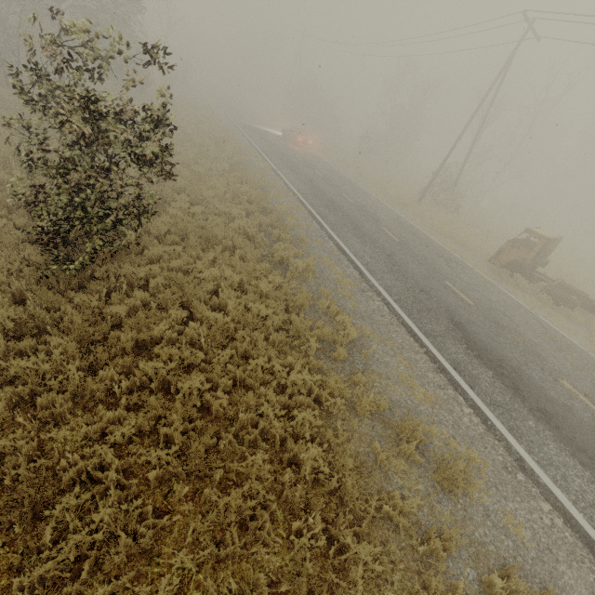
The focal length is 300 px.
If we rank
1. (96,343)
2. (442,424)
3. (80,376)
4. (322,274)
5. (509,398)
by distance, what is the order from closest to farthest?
(80,376), (96,343), (442,424), (509,398), (322,274)

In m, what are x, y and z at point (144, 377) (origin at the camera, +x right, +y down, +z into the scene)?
(-2.72, 1.43, 5.29)

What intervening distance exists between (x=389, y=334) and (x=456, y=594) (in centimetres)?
552

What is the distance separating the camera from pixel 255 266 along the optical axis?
368 inches

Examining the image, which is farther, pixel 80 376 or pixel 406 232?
pixel 406 232

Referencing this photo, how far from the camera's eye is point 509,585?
13.5ft

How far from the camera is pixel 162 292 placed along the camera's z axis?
22.9ft

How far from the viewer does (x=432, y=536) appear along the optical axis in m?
4.37

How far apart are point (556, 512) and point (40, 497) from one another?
823 cm

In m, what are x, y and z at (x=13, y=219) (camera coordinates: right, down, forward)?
(-7.60, -2.08, 7.96)

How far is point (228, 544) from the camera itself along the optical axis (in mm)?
3848

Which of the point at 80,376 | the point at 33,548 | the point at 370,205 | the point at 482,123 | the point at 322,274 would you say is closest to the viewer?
the point at 33,548

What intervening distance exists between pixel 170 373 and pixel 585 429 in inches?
378

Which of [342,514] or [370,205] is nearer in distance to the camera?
[342,514]

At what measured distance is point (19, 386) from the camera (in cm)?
475

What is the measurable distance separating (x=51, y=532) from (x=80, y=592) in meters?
0.73

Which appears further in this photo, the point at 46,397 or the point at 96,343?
the point at 96,343

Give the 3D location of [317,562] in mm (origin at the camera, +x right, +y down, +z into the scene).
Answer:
(276, 3659, 4102)

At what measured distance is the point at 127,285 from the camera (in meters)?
7.41

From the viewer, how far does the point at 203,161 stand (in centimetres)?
1636
